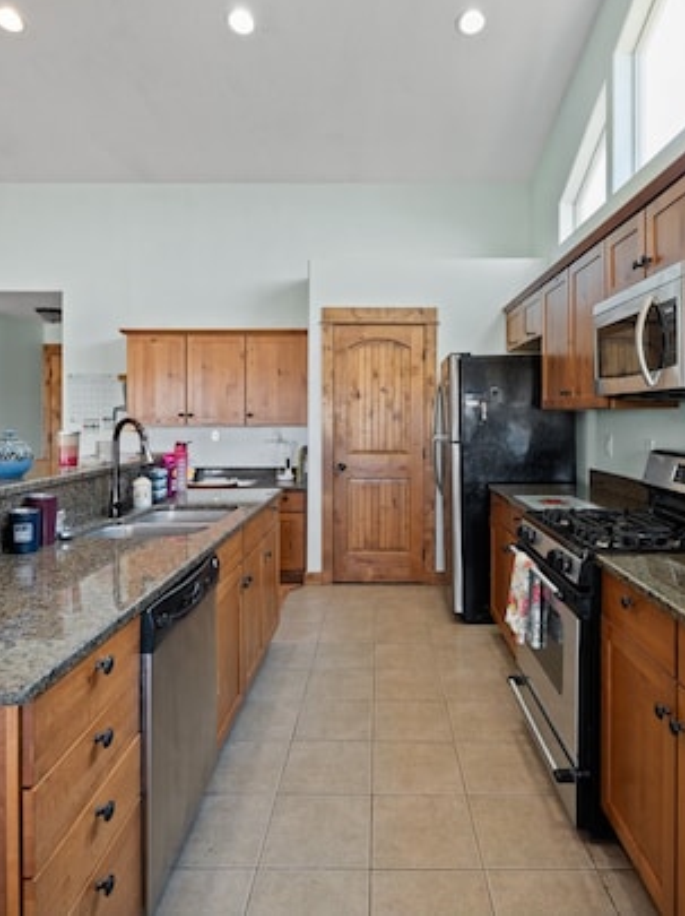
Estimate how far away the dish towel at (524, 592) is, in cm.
241.8
